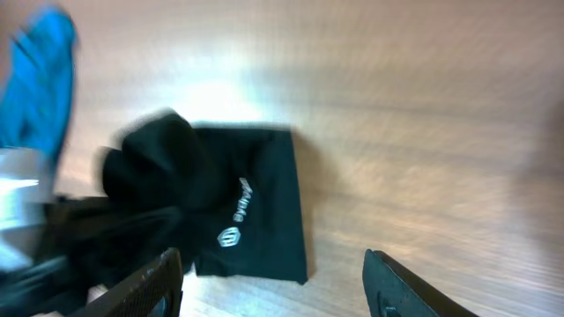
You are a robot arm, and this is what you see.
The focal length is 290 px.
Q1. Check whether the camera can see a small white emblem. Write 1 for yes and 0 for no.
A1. 1

